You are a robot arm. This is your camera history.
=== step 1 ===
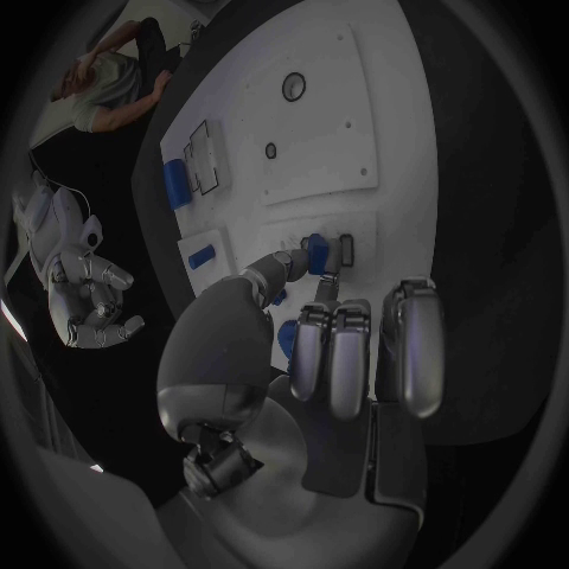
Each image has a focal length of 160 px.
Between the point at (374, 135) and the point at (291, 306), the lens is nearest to the point at (374, 135).
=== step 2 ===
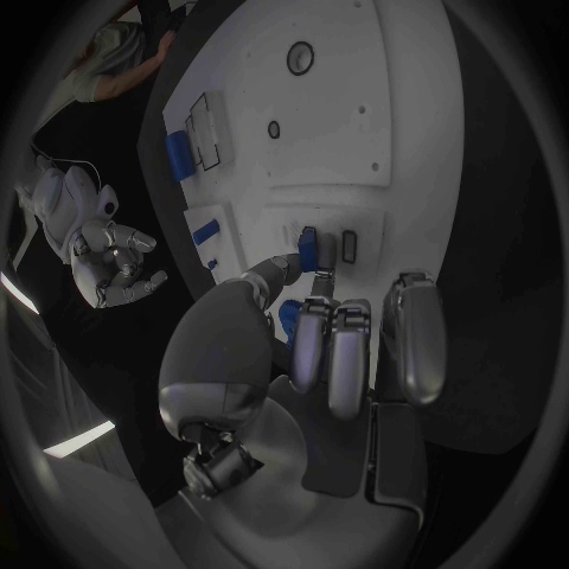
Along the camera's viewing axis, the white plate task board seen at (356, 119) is 0.08 metres out.
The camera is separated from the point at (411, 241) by 0.10 metres.
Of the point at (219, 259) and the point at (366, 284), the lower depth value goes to the point at (366, 284).
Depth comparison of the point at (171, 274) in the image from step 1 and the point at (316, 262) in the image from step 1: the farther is the point at (171, 274) in the image from step 1.
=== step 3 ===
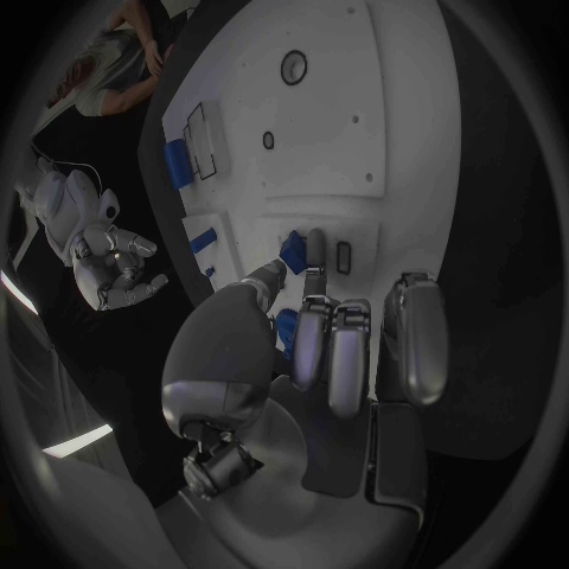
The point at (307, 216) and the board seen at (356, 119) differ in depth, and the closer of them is the board seen at (356, 119).
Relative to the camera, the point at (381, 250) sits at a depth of 0.11 metres.
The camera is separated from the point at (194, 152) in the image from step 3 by 0.16 metres.
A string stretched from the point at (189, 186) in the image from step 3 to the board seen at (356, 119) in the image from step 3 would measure 0.26 metres.
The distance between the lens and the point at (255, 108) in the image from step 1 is 0.12 metres.
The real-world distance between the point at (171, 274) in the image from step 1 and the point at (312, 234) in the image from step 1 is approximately 0.44 metres.
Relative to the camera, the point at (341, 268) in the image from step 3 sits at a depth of 0.13 metres.
